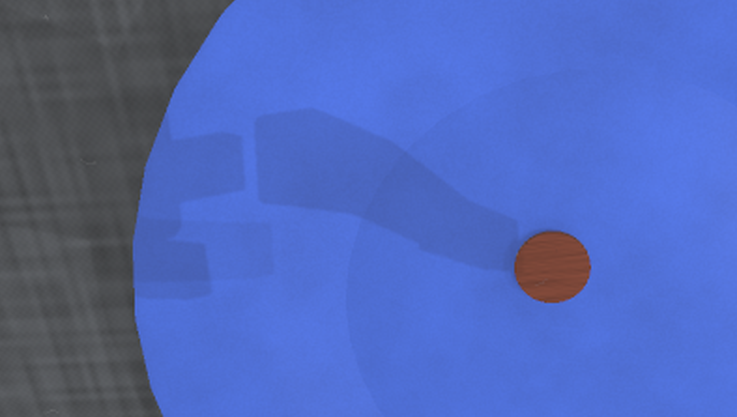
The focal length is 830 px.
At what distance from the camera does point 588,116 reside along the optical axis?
0.219 metres

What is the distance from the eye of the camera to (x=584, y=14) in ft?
0.681

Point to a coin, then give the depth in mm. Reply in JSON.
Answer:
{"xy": [552, 266], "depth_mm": 232}

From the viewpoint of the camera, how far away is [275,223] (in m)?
0.237

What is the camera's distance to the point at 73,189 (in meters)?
0.257

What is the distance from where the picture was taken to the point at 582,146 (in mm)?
222

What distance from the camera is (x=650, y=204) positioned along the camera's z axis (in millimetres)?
223

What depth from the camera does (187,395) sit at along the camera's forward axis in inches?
9.73

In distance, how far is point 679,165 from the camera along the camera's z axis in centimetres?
21.9

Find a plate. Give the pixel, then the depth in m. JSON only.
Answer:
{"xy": [715, 193], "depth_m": 0.219}
